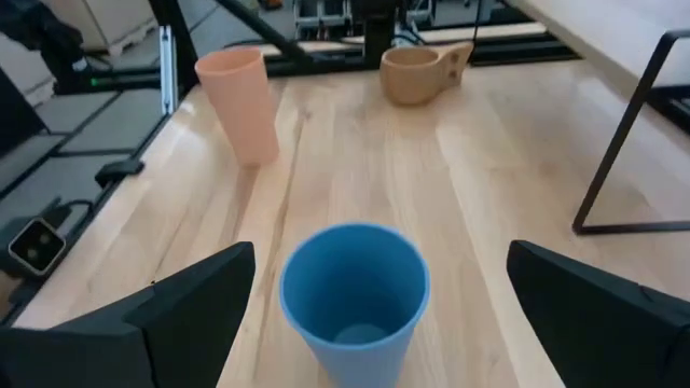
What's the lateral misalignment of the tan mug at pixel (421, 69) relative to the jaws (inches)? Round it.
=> 4 inches right.
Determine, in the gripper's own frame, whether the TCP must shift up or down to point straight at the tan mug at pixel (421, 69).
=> Up.
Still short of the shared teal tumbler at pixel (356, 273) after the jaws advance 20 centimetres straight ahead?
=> No.
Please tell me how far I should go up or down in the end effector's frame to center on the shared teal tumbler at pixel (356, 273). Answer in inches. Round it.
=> 3 inches down.
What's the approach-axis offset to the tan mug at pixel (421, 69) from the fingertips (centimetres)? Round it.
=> 43 centimetres.
